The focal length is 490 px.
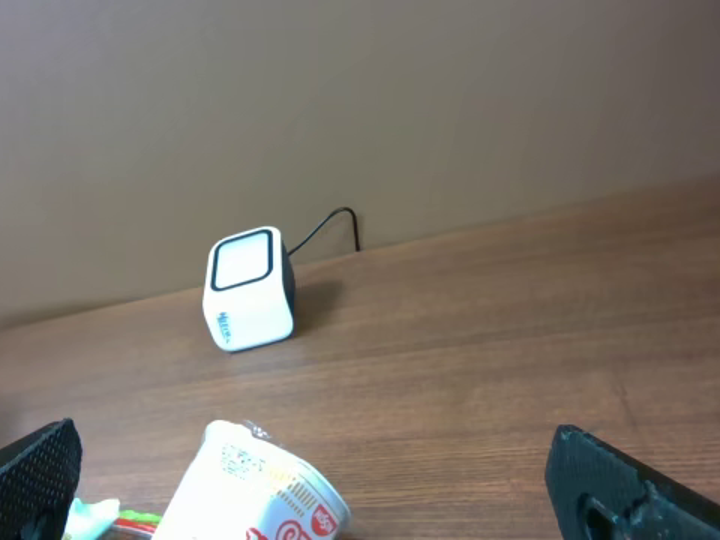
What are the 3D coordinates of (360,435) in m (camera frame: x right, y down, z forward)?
(0.000, 0.121, 0.356)

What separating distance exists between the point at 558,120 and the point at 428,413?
0.37m

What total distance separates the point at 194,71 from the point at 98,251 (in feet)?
1.04

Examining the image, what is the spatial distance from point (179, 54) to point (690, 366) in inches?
22.40

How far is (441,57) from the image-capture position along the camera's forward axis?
0.53 meters

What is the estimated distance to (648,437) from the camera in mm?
300

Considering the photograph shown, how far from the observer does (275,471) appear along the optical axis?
23.2 centimetres

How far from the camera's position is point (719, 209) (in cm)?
50.2

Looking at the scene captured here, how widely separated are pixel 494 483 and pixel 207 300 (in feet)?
1.06

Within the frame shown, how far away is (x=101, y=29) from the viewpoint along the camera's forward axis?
53.9 cm

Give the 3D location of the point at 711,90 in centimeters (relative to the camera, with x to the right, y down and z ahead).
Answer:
(35.3, -18.1, 52.3)

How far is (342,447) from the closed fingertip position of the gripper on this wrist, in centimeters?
27.3

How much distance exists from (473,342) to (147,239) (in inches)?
19.13

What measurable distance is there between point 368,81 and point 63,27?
1.207 feet

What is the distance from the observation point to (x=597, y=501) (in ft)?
0.27

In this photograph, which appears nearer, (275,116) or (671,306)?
(671,306)

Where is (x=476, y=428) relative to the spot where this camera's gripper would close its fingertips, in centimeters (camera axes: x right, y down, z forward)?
(8.7, 7.2, 24.2)

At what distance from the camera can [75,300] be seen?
0.74 metres

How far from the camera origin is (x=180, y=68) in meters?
0.55

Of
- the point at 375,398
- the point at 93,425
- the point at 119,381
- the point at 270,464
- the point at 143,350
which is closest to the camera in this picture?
the point at 270,464

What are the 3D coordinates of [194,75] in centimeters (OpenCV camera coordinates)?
(-19.6, -23.0, 55.6)

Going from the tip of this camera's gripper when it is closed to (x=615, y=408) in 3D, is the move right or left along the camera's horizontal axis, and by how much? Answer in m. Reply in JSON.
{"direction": "right", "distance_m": 0.170}

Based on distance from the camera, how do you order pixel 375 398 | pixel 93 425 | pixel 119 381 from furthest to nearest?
pixel 119 381 > pixel 93 425 > pixel 375 398

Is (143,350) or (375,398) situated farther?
(143,350)

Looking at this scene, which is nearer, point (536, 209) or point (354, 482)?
point (354, 482)

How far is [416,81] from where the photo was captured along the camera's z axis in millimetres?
541

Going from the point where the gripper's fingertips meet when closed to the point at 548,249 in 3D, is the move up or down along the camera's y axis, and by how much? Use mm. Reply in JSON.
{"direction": "up", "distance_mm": 55}
